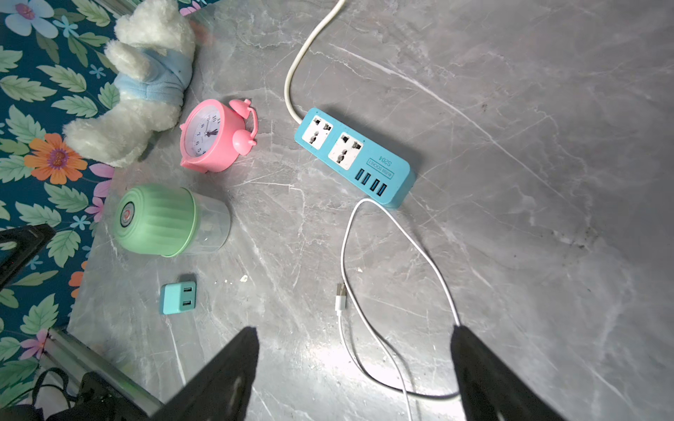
Operator: Horizontal and vertical move so the jaws point at the blue power strip at (355, 156)?
Robot: 0.7 centimetres right / 1.5 centimetres up
Operator: How far does the arm still need to advance before the fingertips are even with the blue power strip at (355, 156)?
Robot: 19.8 centimetres
